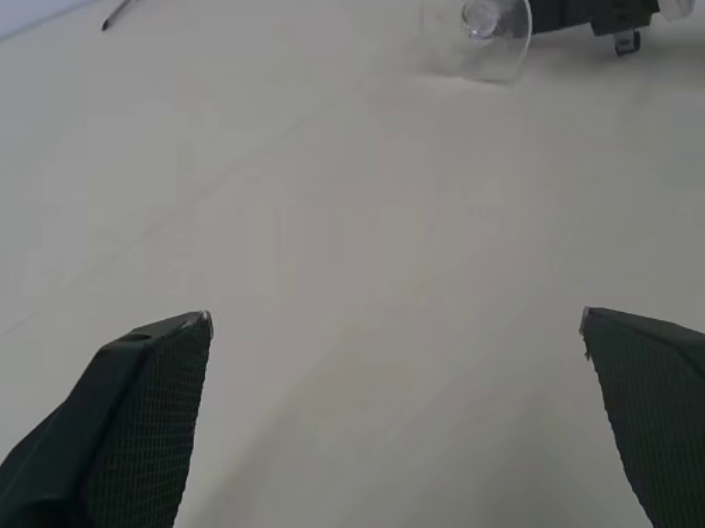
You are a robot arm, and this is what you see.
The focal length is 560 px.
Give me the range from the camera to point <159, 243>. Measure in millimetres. It's about 269 millimetres away.
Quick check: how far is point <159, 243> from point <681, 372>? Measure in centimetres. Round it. About 24 centimetres apart.
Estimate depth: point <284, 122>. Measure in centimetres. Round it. Close to 34 centimetres.
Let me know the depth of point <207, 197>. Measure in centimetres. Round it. That's 29 centimetres.
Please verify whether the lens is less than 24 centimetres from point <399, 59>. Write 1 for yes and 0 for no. 0
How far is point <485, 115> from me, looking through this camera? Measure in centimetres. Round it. It's about 31 centimetres away.
